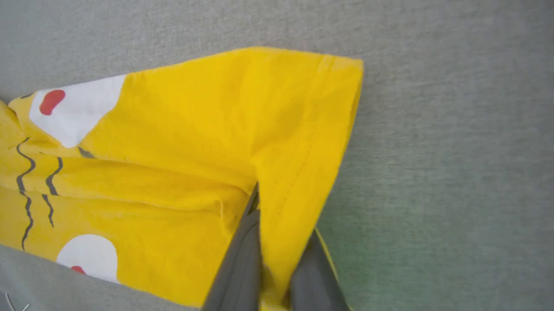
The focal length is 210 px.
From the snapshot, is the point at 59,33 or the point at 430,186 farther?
the point at 59,33

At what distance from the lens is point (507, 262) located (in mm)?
82

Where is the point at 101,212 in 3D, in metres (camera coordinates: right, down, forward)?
(-0.114, 0.038, 0.137)

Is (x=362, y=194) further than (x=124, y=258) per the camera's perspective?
No

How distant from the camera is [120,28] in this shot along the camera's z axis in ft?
0.525

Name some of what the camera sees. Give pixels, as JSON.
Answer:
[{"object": "garment", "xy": [173, 151]}]

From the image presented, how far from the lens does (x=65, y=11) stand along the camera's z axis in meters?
0.188

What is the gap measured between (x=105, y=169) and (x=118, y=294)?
0.092 m

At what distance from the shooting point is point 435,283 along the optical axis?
3.58 inches

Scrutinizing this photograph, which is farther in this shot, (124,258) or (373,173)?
(124,258)

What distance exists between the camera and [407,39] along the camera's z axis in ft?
0.326

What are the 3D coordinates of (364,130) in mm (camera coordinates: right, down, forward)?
(42, -12, 101)

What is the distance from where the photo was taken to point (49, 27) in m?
0.192

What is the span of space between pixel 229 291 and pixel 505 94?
5.08 inches

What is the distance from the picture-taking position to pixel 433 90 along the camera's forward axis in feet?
0.309

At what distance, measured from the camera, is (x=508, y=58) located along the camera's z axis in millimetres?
86

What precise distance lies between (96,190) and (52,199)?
6.2cm

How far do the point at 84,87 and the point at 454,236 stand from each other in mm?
224
